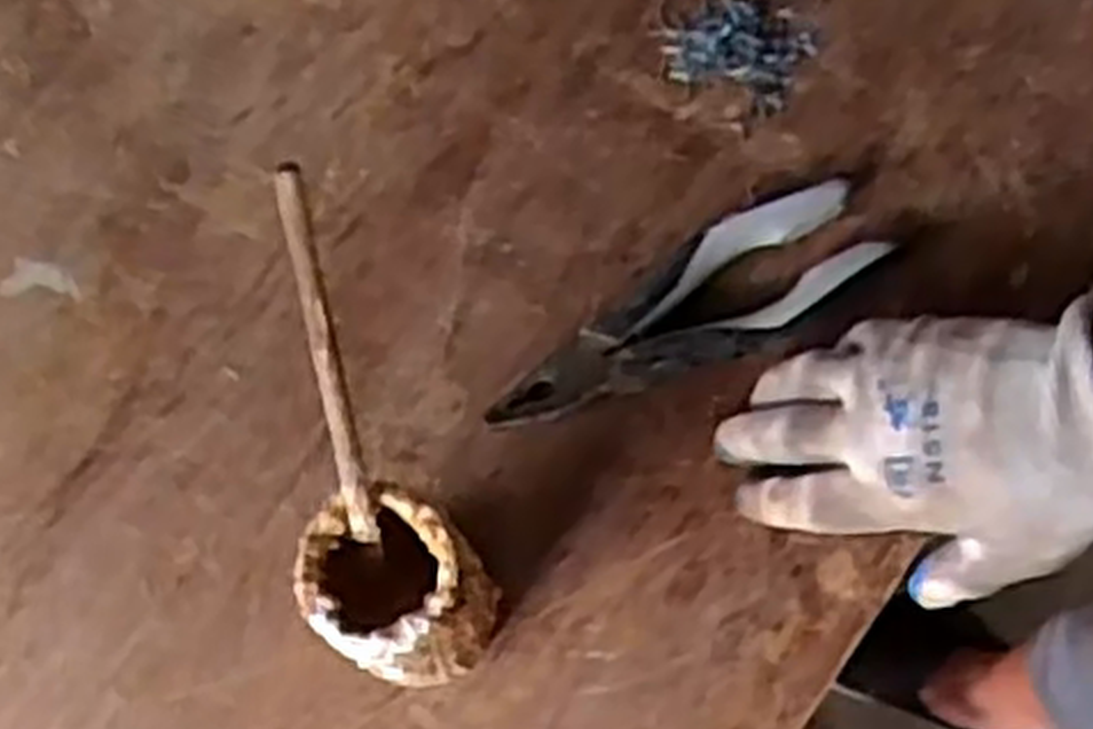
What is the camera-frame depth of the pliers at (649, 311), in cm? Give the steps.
Edges: (504, 427), (845, 176)
Real span across the view ≈ 18.2 cm
Apparent span = √((845 − 504)² + (427 − 176)²) = 423 px
Focal length ≈ 1360 px
Distance = focal length × real span / apparent span = 1360 × 18.2 / 423 = 58.5 cm
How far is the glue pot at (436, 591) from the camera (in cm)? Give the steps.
Edges: (291, 591), (500, 591)
Real span across the view ≈ 8.2 cm
Apparent span = 500 − 291 = 209 px
Distance = focal length × real span / apparent span = 1360 × 8.2 / 209 = 53.4 cm
